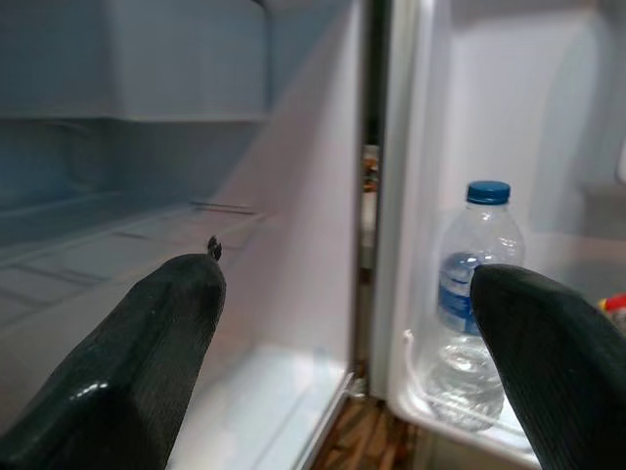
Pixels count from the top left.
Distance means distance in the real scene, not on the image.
A straight line from point (363, 244) to point (311, 389) would be 7 in long.
The z-distance from the camera to point (560, 48) is 12 in.
The image puts point (422, 58) at a depth of 12 in.
Looking at point (490, 242) and point (284, 173), what sits nearer the lens is point (490, 242).
Measured from the camera, point (333, 17) is 14 in away.
The distance from the camera to point (311, 389) is 18 in.
Point (363, 244) has a depth from the camera of 17 in.
Point (560, 48) and point (490, 242) sit about 6 in from each other.
